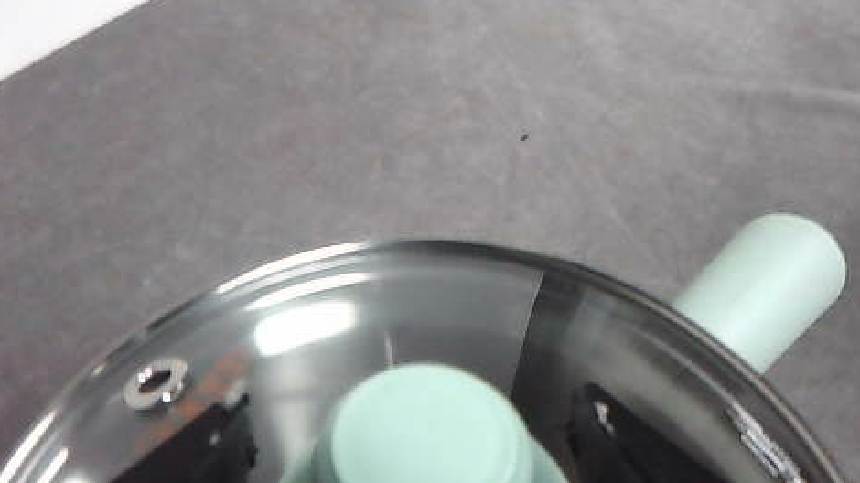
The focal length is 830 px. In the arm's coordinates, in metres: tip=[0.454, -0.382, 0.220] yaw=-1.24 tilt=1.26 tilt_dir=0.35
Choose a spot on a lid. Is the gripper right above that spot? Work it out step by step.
Lid: pixel (295, 332)
Spot straight below the gripper: (419, 414)
Error right in the picture ~ -0.032 m
Error up in the picture ~ 0.061 m
Picture right, in the arm's axes = (cos(yaw), sin(yaw)) = (cos(-1.24), sin(-1.24)) = (0.325, -0.946)
Picture up, in the arm's axes = (-sin(yaw), cos(yaw)) = (0.946, 0.325)
Move = error right * picture right + error up * picture up = -0.032 * (0.325, -0.946) + 0.061 * (0.946, 0.325) = (0.047, 0.050) m
Goal = tip + move = (0.454, -0.382) + (0.047, 0.050) = (0.501, -0.332) m
Length of the move = sqrt(0.047**2 + 0.050**2) = 0.069 m
Lined up (within 0.02 m)? 0.069 >= 0.02, so no
